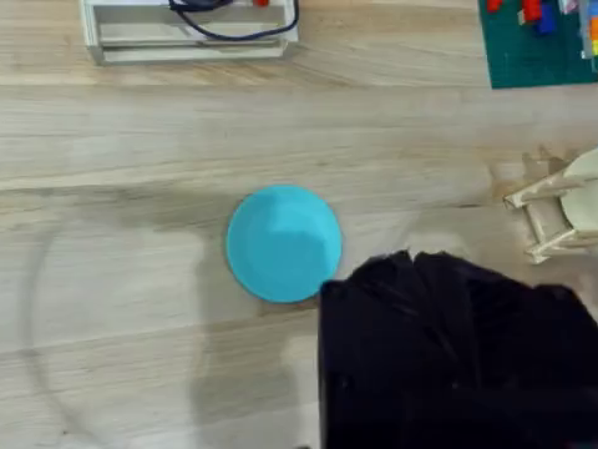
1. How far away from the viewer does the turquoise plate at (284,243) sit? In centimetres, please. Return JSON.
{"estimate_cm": 45.0}
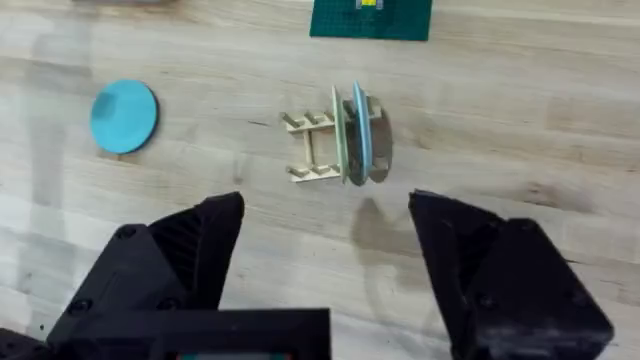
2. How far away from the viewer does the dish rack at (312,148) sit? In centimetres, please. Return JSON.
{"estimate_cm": 49.2}
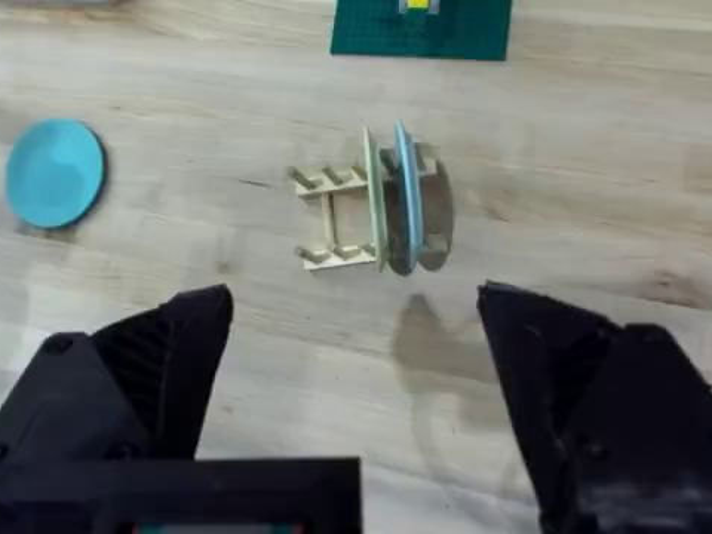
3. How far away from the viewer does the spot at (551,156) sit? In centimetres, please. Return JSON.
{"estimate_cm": 46.0}
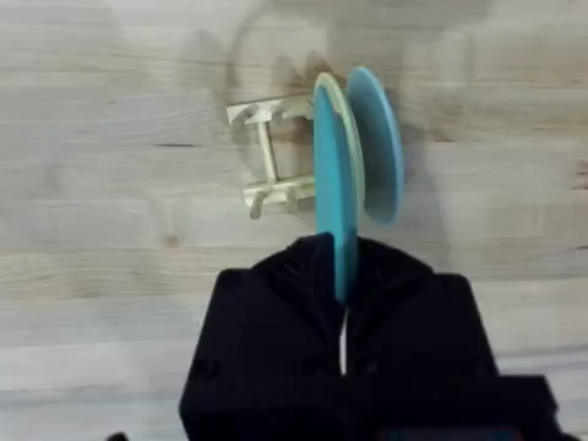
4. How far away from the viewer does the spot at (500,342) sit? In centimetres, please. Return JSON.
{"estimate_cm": 44.2}
